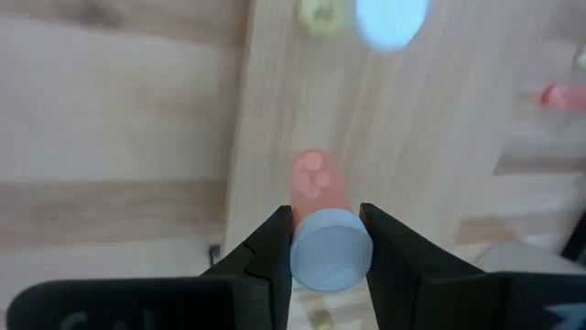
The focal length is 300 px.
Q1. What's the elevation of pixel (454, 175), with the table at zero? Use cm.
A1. 0.0

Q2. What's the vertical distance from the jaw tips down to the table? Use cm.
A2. 6.3

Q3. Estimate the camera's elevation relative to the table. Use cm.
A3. 14.6

